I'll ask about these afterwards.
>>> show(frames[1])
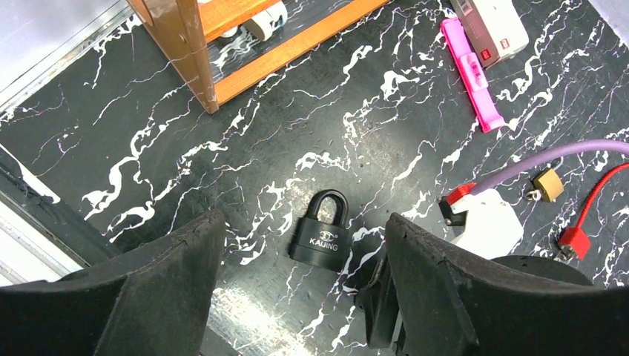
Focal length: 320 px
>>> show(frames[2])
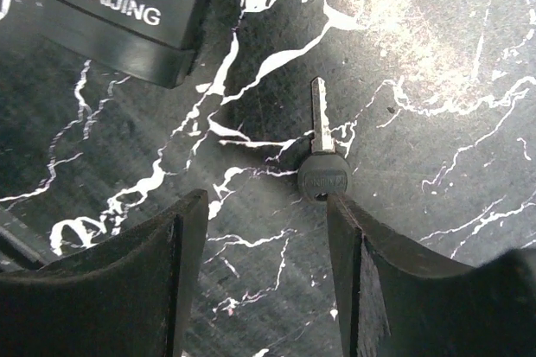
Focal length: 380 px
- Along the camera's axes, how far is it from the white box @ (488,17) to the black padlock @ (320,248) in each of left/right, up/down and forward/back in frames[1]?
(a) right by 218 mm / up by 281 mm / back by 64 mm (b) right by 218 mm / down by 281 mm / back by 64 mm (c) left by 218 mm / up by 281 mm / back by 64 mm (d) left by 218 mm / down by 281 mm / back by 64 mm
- d
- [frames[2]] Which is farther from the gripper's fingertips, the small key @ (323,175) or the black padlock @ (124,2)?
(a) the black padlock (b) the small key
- a
